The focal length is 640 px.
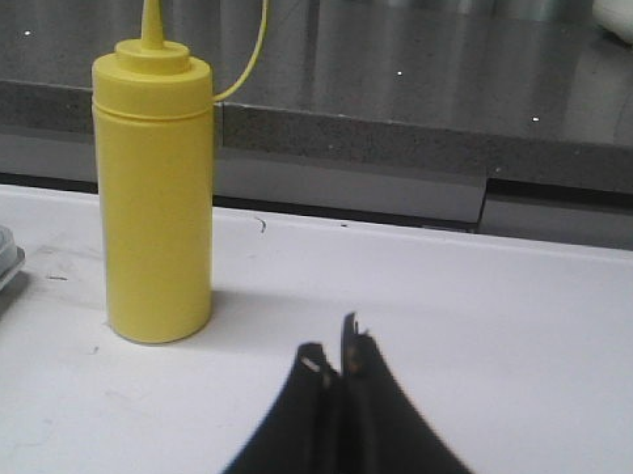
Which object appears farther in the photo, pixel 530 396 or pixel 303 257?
pixel 303 257

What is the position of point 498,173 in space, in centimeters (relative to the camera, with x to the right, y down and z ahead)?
(14.7, -5.1, 51.9)

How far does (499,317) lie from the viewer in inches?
17.66

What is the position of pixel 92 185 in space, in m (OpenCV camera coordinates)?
(-0.198, -0.046, 0.574)

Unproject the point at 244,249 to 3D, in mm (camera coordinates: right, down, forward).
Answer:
(-56, 10, 502)

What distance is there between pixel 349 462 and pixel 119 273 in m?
0.30

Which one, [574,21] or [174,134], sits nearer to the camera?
[174,134]

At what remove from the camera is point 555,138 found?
507mm

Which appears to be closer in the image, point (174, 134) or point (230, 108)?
point (174, 134)

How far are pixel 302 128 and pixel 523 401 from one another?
26.4 centimetres

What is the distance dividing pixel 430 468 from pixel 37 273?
0.43 metres

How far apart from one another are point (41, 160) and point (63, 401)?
0.932ft

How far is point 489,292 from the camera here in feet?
1.56

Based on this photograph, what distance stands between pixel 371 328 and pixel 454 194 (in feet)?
0.57

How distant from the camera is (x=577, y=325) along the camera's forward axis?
0.45 metres

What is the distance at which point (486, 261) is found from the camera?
1.694 ft

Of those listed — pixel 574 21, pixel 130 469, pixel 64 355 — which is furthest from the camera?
pixel 574 21

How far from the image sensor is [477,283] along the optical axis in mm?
486

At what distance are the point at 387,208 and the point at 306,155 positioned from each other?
9.0 centimetres

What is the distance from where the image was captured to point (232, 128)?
519 millimetres

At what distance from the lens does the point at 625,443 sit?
35.4 cm

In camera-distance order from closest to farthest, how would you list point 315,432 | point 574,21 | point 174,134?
point 315,432 → point 174,134 → point 574,21

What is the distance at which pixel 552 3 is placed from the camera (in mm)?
1050
